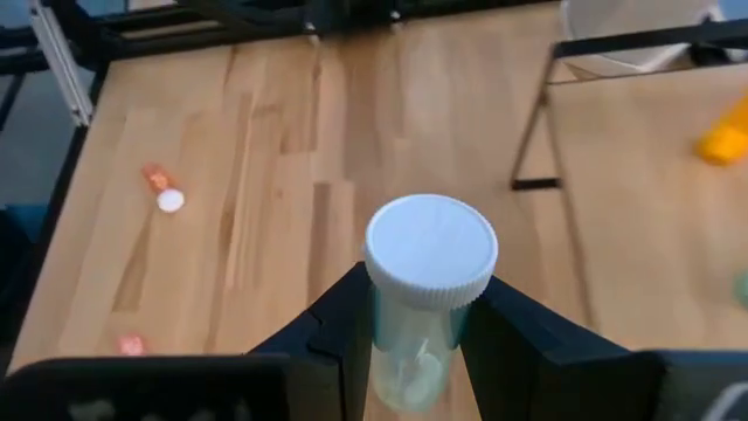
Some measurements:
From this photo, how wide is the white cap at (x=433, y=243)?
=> about 2.7 centimeters
